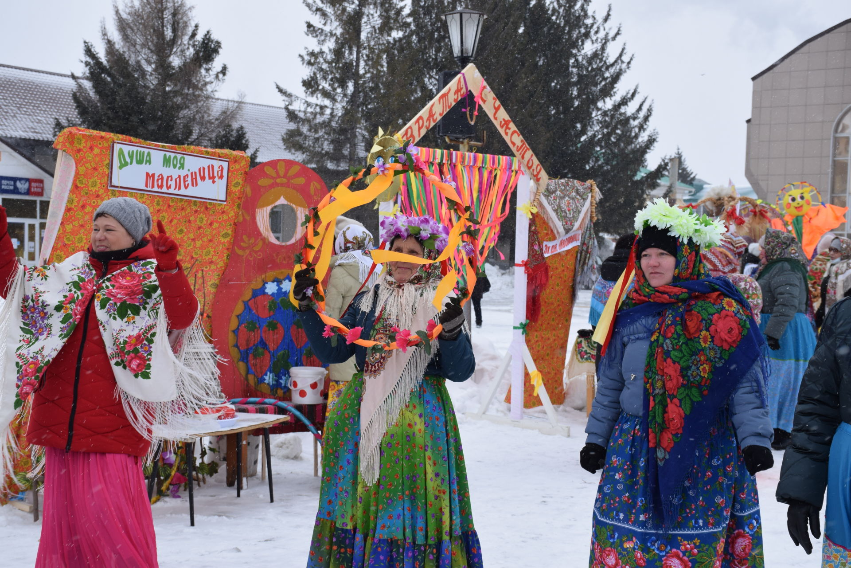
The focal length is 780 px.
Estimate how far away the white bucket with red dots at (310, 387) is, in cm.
551.6
